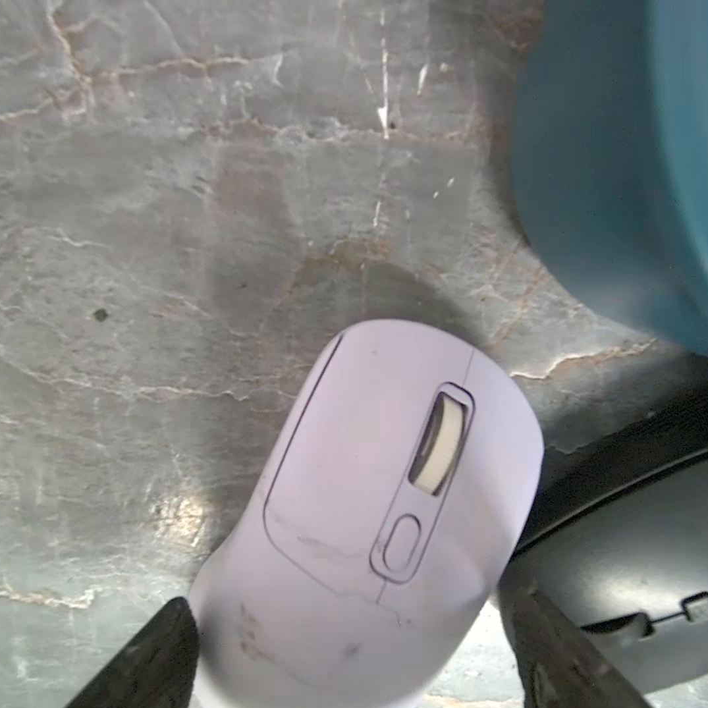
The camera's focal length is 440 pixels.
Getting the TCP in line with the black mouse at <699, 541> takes 0.076 m to the right and 0.013 m up.
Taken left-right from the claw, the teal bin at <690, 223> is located 0.035 m to the right.
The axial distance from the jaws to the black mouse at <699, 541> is 0.010 m.
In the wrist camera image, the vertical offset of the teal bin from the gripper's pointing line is 0.081 m up.
